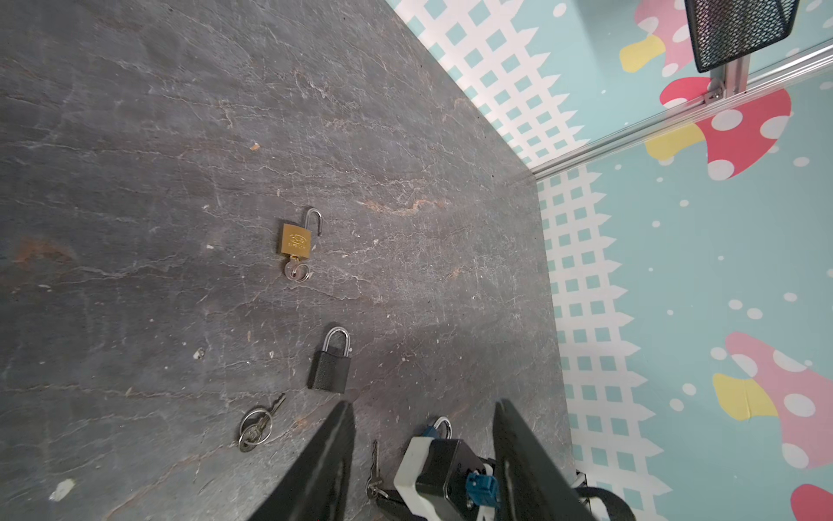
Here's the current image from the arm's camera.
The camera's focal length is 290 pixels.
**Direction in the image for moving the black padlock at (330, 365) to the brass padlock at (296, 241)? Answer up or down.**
Up

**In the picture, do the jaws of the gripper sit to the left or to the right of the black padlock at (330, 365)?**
Right

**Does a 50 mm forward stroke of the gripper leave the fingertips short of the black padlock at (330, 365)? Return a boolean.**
True

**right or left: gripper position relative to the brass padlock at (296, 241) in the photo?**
Right

